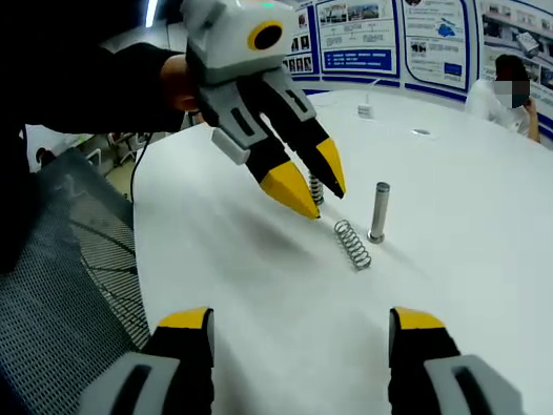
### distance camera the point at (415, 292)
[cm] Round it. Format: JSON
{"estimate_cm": 14}

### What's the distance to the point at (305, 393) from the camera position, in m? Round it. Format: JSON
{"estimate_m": 0.10}

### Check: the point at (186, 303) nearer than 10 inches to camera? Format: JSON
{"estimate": true}

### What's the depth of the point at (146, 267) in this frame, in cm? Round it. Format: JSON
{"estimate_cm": 20}

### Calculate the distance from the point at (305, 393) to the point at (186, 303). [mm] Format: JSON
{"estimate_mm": 117}

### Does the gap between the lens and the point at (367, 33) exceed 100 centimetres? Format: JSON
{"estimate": true}

